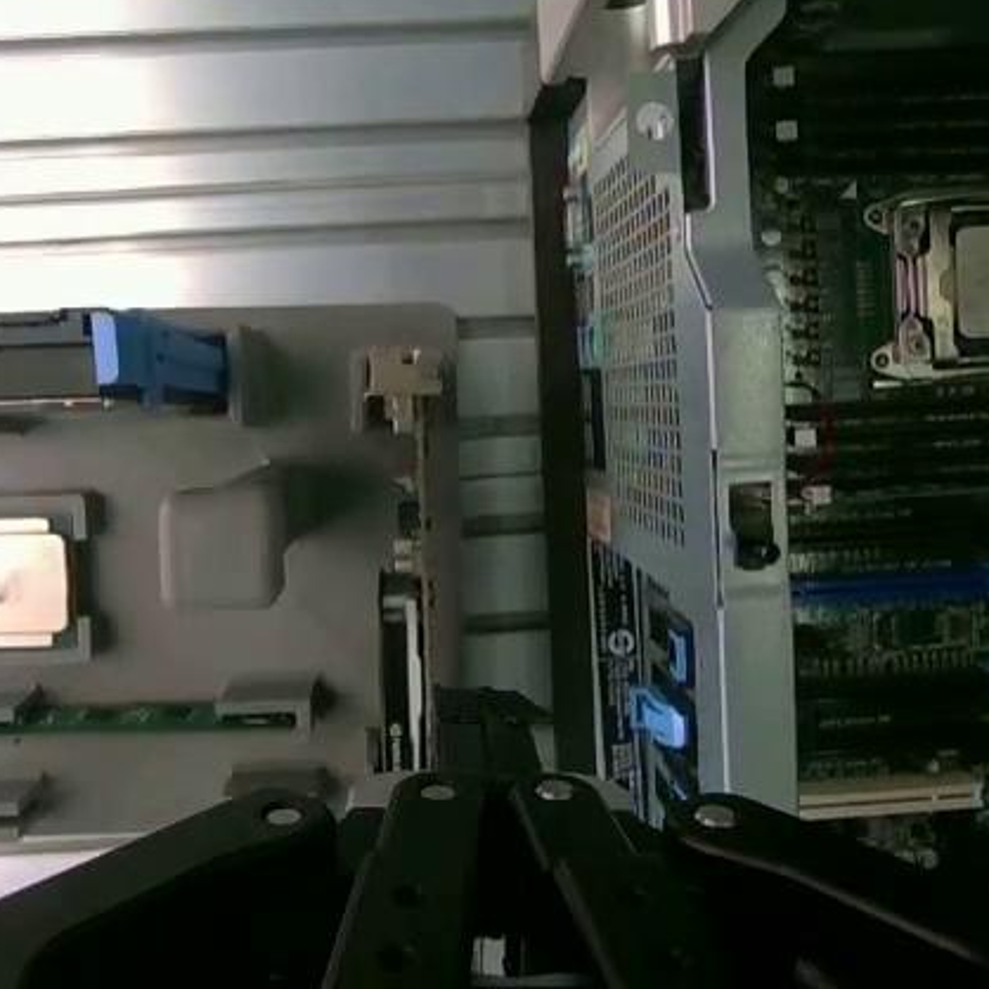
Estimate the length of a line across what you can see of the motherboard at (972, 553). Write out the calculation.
Physical size ≈ 31.5 cm
Endpoints: (972, 53), (972, 867)
Size in pixels = 867 - 53 = 814 px
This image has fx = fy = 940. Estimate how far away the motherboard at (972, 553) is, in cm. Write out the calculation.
Distance from the camera = focal length · physical size / size in pixels = 940 · 31.5 / 814 = 36.4 cm
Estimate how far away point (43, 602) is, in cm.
35.2
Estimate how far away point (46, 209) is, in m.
0.371
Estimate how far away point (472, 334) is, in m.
0.378
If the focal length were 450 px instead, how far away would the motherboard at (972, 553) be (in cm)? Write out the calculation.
Distance from the camera = focal length · physical size / size in pixels = 450 · 31.5 / 814 = 17.4 cm
